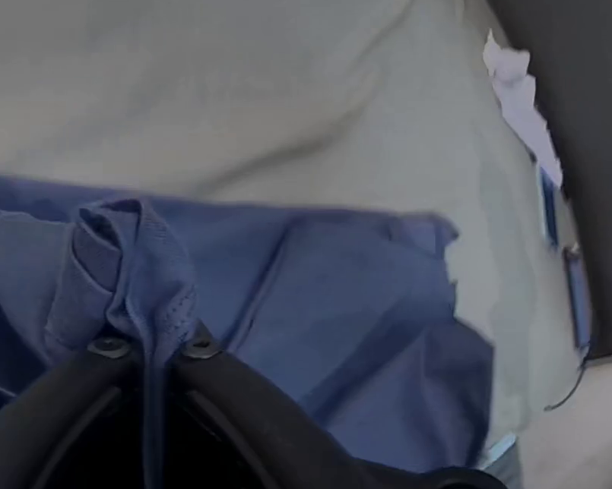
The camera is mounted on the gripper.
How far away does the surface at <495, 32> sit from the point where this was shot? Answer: about 68.9 centimeters
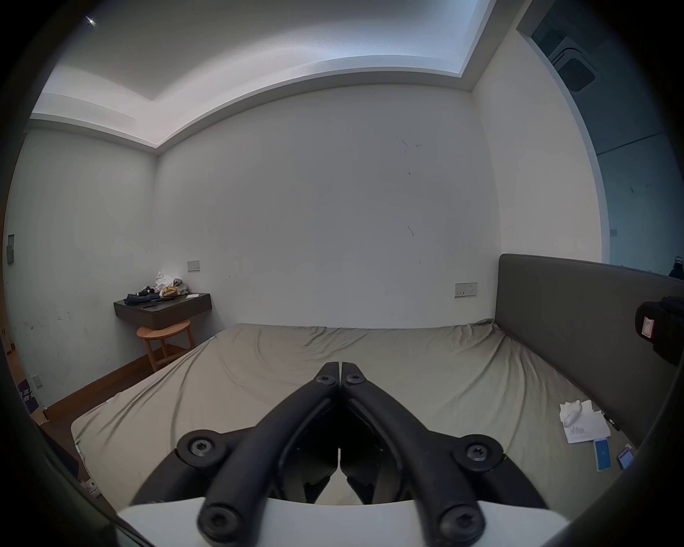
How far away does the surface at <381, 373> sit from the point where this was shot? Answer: about 82.8 centimeters
